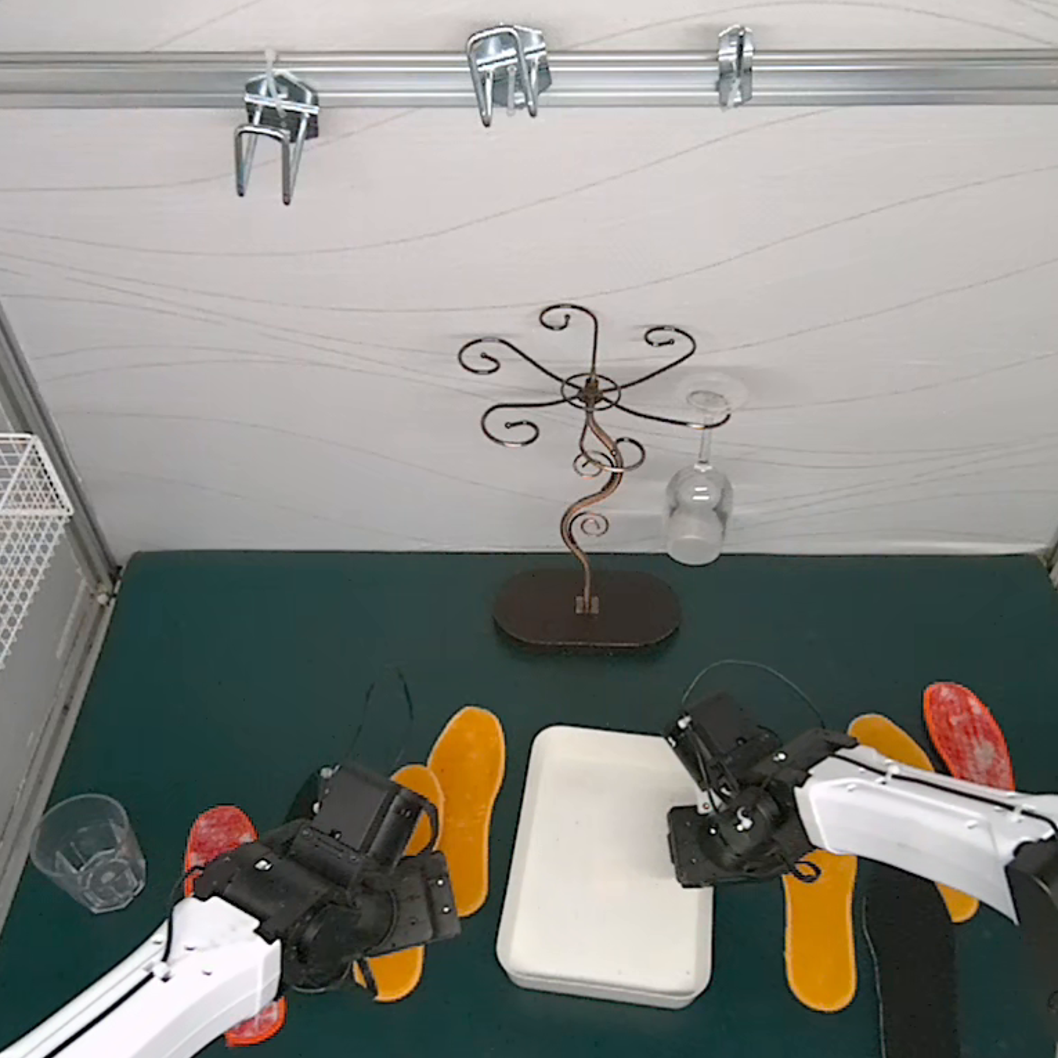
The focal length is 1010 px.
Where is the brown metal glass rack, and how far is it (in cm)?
(537, 610), 118.3 cm
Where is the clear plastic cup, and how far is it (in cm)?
(54, 831), 94.5 cm
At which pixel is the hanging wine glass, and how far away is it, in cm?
(700, 498), 99.0 cm
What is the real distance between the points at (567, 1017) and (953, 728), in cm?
51.7
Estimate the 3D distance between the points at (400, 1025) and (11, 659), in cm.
44.3
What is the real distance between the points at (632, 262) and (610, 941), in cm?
64.7
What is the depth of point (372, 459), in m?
1.156
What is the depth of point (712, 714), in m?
0.775
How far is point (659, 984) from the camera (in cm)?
89.6
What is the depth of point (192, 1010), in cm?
51.2
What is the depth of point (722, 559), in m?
1.028
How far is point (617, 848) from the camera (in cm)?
101.8
